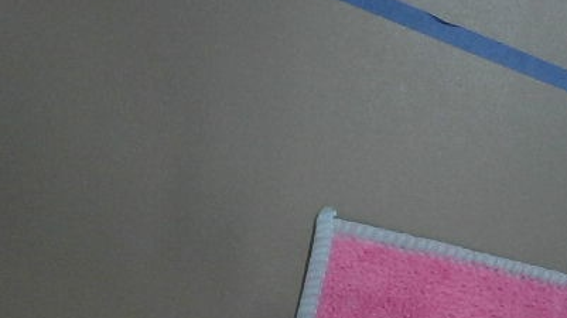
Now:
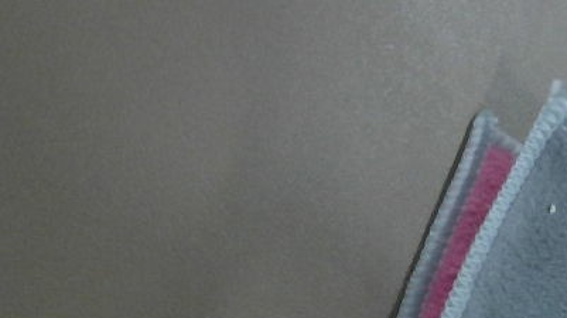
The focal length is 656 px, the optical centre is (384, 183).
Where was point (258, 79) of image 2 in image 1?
[124, 249]
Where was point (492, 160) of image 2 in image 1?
[339, 244]
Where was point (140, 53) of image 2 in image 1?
[29, 262]
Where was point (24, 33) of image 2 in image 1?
out of view
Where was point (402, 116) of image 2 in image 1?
[252, 235]
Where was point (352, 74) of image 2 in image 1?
[201, 217]
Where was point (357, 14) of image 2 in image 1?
[193, 171]
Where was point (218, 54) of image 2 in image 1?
[88, 242]
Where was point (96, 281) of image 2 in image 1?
out of view
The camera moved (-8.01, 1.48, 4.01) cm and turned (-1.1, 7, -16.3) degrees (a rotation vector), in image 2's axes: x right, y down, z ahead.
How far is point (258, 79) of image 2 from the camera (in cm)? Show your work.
In image 1: (124, 249)
Lens distortion: small
Without the rotation = (124, 249) rotated by (1.1, -7, 16.3) degrees = (20, 148)
Shift in x = 20 − 258 = -238 px
Pixels from centre = 20 − 384 = -364 px
Depth = (focal length × move right − pixels from centre × move ahead) / shift = (656 × (-8.01) − (-364) × 4.01) / (-238) = (-5254.56 − (-1459.64)) / (-238) = -3794.92 / (-238) = 15.9 cm
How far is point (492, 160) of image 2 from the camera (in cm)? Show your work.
In image 1: (339, 244)
Lens distortion: small
Without the rotation = (339, 244) rotated by (1.1, -7, 16.3) degrees = (245, 206)
Shift in x = 245 − 492 = -247 px
Pixels from centre = 245 − 384 = -139 px
Depth = (focal length × move right − pixels from centre × move ahead) / shift = (656 × (-8.01) − (-139) × 4.01) / (-247) = (-5254.56 − (-557.39)) / (-247) = -4697.17 / (-247) = 19.0 cm
